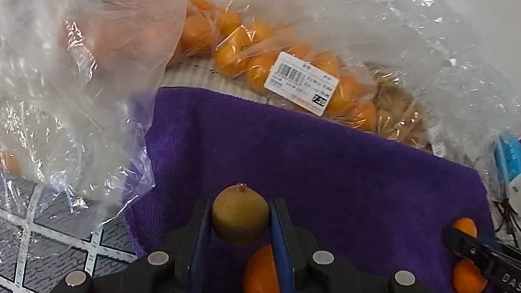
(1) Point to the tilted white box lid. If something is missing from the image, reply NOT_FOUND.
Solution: NOT_FOUND
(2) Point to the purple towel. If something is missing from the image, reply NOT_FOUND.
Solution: [333, 148]
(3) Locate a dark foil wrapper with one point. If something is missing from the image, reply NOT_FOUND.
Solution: NOT_FOUND
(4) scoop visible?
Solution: no
